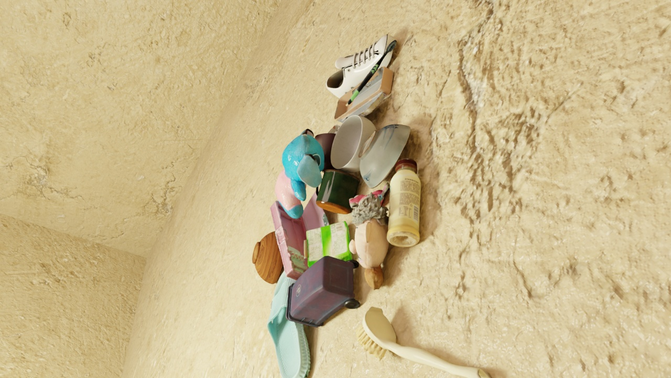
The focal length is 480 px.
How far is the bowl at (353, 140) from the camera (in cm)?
110.0
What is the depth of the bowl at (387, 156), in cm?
97.9
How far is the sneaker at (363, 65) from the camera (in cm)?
125.4
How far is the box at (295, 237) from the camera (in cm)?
112.6
